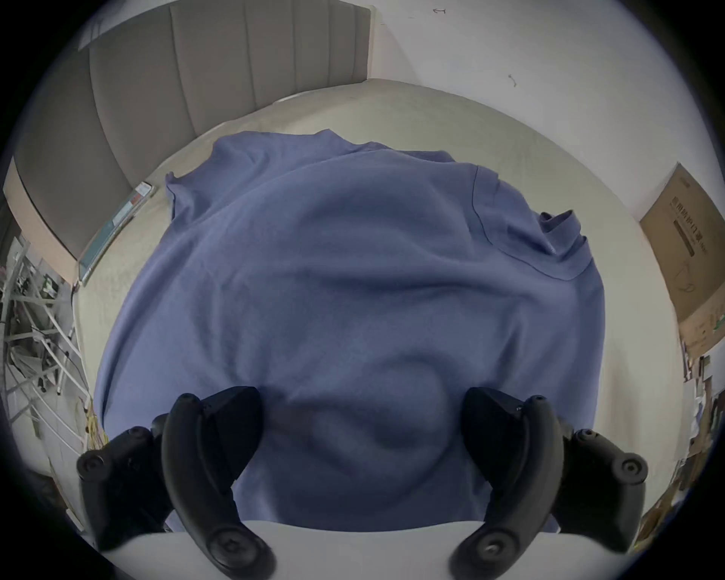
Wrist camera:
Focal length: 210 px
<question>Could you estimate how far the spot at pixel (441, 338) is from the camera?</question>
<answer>Maybe 129 mm.</answer>
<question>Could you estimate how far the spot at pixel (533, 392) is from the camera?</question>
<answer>Maybe 116 mm.</answer>
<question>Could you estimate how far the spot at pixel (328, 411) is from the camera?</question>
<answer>Maybe 115 mm.</answer>
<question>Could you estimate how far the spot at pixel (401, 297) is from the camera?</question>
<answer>Maybe 140 mm.</answer>
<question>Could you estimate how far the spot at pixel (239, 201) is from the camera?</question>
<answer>Maybe 163 mm.</answer>
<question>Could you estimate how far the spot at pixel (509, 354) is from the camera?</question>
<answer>Maybe 128 mm.</answer>
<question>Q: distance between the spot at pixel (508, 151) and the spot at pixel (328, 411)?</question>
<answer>roughly 438 mm</answer>
